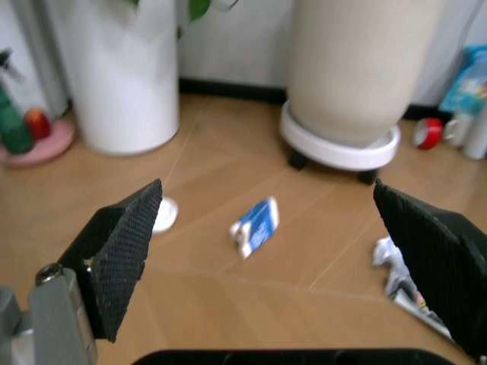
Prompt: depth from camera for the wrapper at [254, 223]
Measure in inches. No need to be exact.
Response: Roughly 23 inches from the viewpoint.

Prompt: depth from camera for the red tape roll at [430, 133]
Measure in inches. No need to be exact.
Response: Roughly 36 inches from the viewpoint.

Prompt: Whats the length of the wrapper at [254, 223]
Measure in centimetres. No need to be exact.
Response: I make the wrapper at [254, 223] about 12 centimetres.

